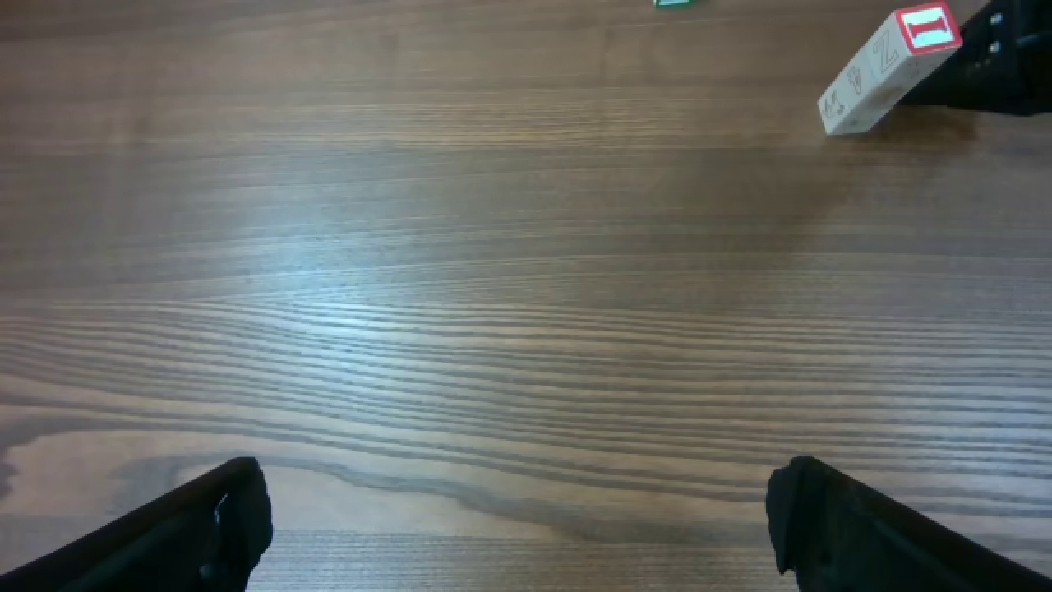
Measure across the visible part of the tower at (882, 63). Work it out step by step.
Actual size: about 3.9 cm
Endpoints: (865, 44), (908, 91)
Size in the image = sqrt((908 - 865)^2 + (91 - 44)^2) = 64 px
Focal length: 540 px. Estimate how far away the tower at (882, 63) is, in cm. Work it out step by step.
Depth = focal length * actual size / size in the image = 540 * 3.9 / 64 = 32.9 cm
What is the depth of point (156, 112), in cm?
42.6
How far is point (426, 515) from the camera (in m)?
0.346
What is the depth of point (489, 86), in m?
0.408
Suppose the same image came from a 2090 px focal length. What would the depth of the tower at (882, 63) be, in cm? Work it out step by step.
Depth = focal length * actual size / size in the image = 2090 * 3.9 / 64 = 127.4 cm
